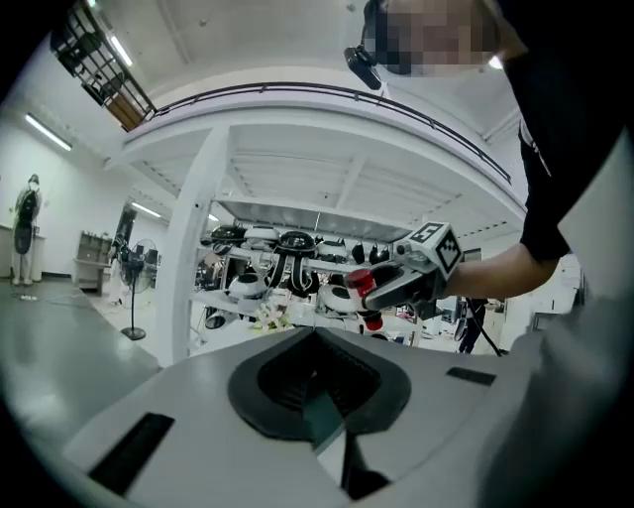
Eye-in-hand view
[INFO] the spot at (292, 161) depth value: 1958 millimetres
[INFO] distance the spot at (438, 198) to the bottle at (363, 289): 3033 millimetres
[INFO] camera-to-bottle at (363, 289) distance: 201 millimetres
